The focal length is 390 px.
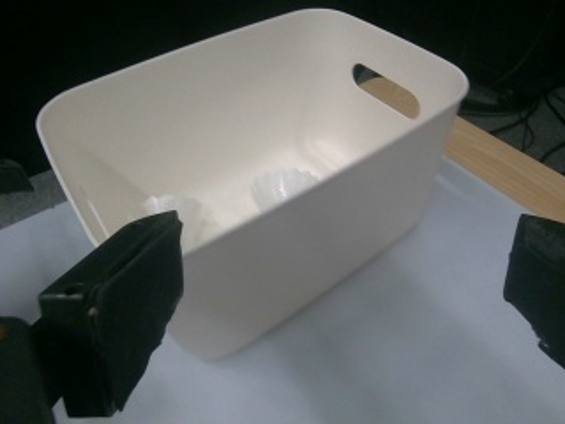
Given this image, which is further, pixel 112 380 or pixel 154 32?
pixel 154 32

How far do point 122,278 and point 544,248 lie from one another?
0.082m

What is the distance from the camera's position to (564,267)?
7.0 centimetres

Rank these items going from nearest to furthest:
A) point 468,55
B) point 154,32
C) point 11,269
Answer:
point 11,269 < point 154,32 < point 468,55

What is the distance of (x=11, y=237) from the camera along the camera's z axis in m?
0.391

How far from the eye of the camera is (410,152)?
24.1cm

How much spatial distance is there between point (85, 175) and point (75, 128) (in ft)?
0.113

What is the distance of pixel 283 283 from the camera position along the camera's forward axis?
0.254m

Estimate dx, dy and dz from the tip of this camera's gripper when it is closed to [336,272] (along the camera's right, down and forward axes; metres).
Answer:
(0.027, 0.041, 0.185)

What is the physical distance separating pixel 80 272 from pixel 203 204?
1.079ft

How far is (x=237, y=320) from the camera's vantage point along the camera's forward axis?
25.2 cm

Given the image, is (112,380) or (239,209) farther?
(239,209)

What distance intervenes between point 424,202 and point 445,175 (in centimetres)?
9.5

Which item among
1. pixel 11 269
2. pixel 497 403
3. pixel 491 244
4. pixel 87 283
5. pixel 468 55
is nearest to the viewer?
pixel 87 283

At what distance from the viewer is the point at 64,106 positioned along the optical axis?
27.1 cm

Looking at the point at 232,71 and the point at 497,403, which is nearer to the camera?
the point at 497,403

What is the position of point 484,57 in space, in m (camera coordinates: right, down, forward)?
(0.728, -0.556, 1.332)

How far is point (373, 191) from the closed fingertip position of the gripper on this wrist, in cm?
14.0

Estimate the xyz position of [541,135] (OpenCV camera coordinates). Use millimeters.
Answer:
(965, -287, 1368)

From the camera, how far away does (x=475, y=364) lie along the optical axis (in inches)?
10.71

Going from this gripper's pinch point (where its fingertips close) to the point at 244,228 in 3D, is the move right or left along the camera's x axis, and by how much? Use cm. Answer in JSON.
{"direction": "left", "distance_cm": 3.4}

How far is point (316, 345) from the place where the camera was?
29.3 centimetres

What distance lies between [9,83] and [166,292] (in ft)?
3.992

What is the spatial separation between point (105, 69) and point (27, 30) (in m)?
0.192

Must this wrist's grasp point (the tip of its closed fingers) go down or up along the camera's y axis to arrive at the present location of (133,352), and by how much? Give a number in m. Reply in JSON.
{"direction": "down", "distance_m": 0.019}

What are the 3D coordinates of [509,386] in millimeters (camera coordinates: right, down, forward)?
(160, 123, 260)

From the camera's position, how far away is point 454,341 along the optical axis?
284 mm
